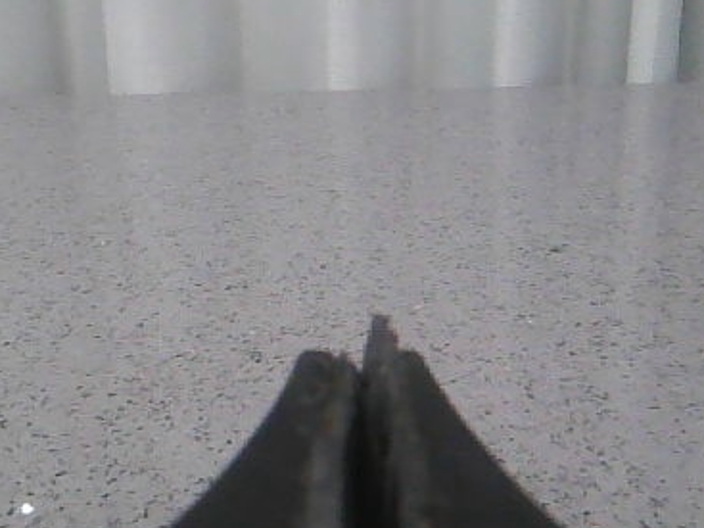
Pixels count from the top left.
How much distance separates the camera from the spot at pixel (516, 22)?
[a] 44.0 cm
[b] 71.2 cm
Answer: [b]
How much distance separates the camera from the spot at pixel (666, 498)?
[a] 82.4 cm
[b] 14.8 cm
[c] 46.5 cm
[d] 26.3 cm
Answer: [d]
How much distance separates the camera from the spot at pixel (482, 64)?
[a] 73.5 cm
[b] 133.2 cm
Answer: [a]
How much distance separates the camera from the spot at pixel (66, 240)?
[a] 45.1 cm
[b] 64.4 cm
[c] 92.0 cm
Answer: [a]
